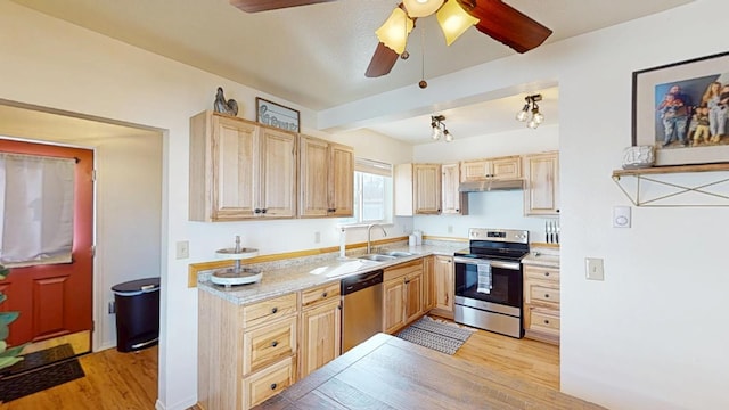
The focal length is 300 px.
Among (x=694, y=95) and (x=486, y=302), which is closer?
(x=694, y=95)

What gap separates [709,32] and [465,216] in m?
3.12

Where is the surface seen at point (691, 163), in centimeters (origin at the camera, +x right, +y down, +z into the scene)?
(155, -20, 144)

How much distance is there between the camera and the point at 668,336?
1521 mm

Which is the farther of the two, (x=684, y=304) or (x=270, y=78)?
(x=270, y=78)

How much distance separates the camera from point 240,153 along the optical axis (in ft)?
7.25

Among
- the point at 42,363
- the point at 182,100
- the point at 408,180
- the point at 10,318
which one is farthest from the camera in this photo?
the point at 408,180

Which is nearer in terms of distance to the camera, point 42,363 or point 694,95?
point 694,95

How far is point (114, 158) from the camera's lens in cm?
312

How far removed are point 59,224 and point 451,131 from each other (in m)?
4.33

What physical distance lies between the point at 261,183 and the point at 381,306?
1.69 meters

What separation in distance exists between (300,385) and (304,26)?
1.78 m

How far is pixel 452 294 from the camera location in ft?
12.7

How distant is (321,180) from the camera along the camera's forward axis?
2.84m

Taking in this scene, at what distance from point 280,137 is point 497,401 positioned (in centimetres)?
222

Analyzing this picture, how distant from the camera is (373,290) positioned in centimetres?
295

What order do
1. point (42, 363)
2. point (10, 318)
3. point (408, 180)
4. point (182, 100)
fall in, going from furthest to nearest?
point (408, 180) > point (42, 363) > point (182, 100) > point (10, 318)

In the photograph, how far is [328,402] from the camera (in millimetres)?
1018

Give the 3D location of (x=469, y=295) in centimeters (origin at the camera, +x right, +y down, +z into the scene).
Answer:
(128, 110, 369)

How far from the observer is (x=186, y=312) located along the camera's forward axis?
218 cm

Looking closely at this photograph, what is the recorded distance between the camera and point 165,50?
199 cm

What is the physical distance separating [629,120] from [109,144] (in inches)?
168

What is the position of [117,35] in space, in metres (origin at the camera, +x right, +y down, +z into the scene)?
(-1.48, -1.01, 1.82)
